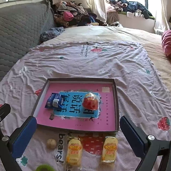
**Width of the red egg-shaped toy at 91,102 please. Use cm. Reply in plain English.**
Just about 5.2cm.

**So how far is the walnut at 51,143 from the shallow box tray at 116,104, in cm? Reply in plain English.**
Looks like 25.7cm.

**What's the distance to the blue snack packet at 54,100 from the camera position, in cm? Reply in plain English.**
The blue snack packet at 54,100 sits about 37.0cm away.

